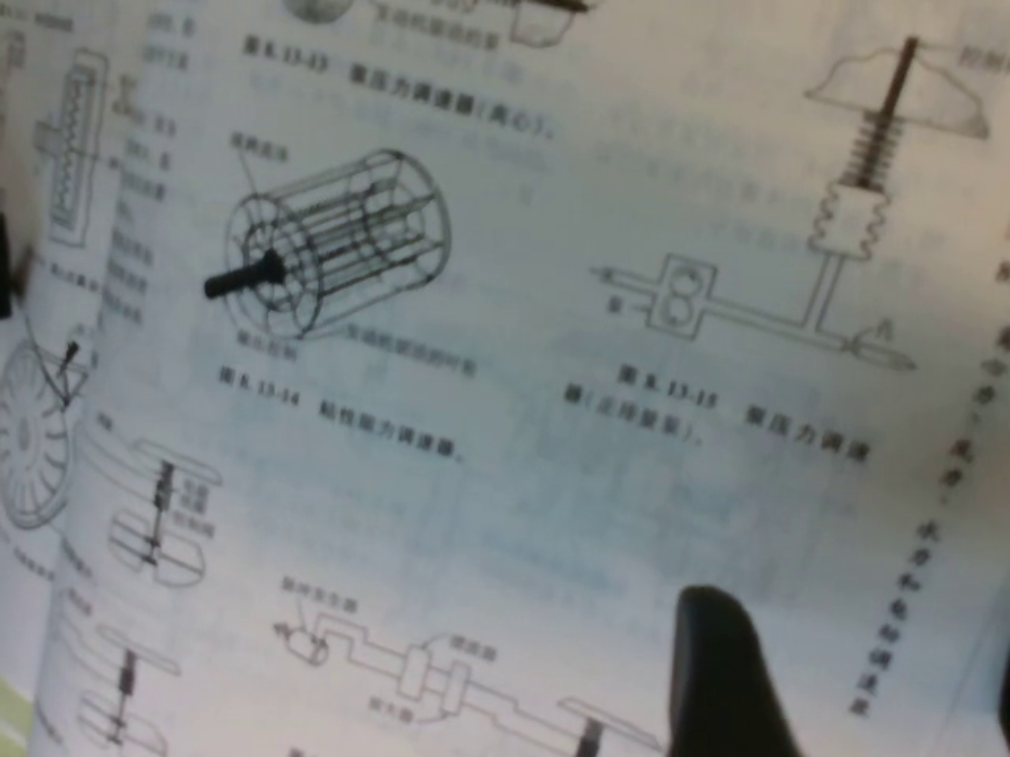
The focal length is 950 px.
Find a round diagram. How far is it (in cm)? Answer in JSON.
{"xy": [33, 425], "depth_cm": 19.4}
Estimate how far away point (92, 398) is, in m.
0.162
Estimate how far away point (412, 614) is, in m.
0.143
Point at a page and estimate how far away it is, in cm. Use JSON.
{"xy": [527, 319], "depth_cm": 13.2}
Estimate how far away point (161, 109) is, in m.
0.150
